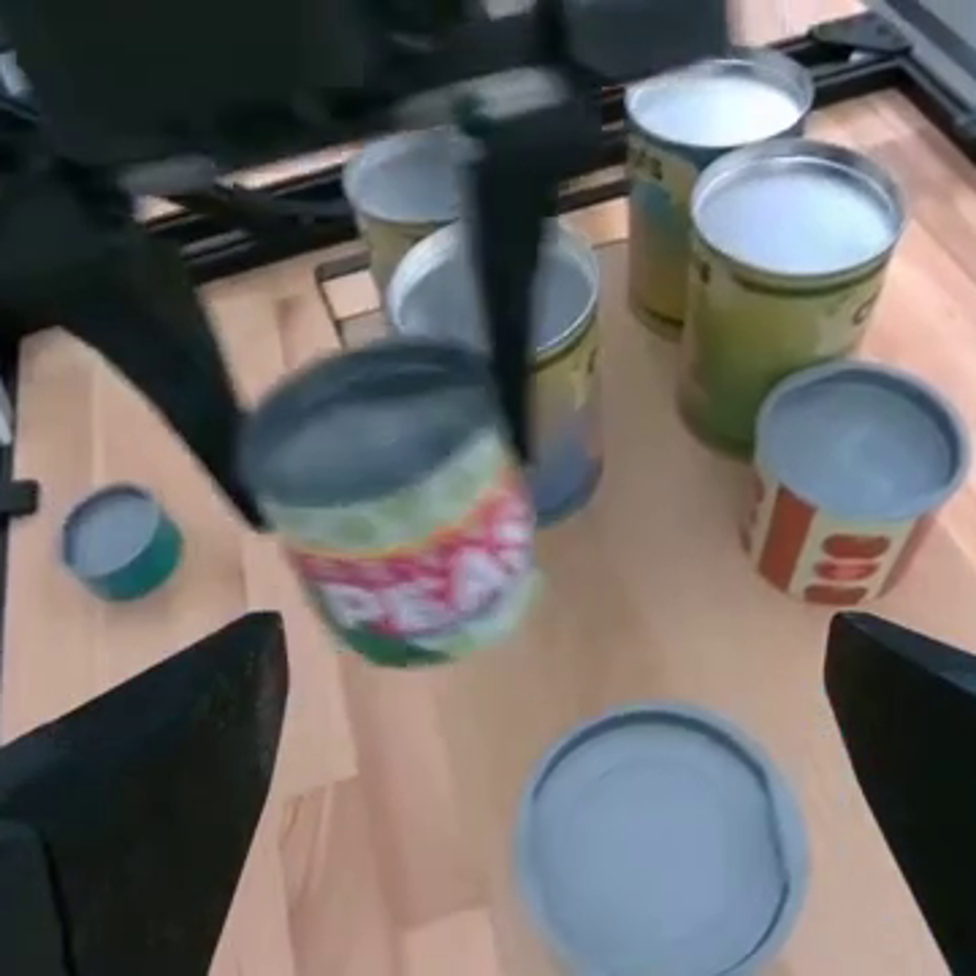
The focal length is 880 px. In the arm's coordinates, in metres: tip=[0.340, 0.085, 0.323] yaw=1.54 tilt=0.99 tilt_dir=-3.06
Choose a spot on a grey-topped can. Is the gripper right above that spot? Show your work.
Grey-topped can: at (435, 296)
Going straight down, the gripper lands at: (611, 865)
Offset right in the image: about -0.043 m
Offset up in the image: about 0.172 m
Image right, in the arm's axes = (cos(yaw), sin(yaw)) = (cos(1.54), sin(1.54)) = (0.031, 1.000)
Image up, in the arm's axes = (-sin(yaw), cos(yaw)) = (-1.000, 0.031)
Move = offset right * image right + offset up * image up = -0.043 * (0.031, 1.000) + 0.172 * (-1.000, 0.031) = (-0.173, -0.038) m
Target = tip + move = (0.340, 0.085) + (-0.173, -0.038) = (0.167, 0.047) m
Length of the move = sqrt((-0.173)^2 + (-0.038)^2) = 0.177 m
Lined up (within 0.02 m)? 0.177 >= 0.02, so no
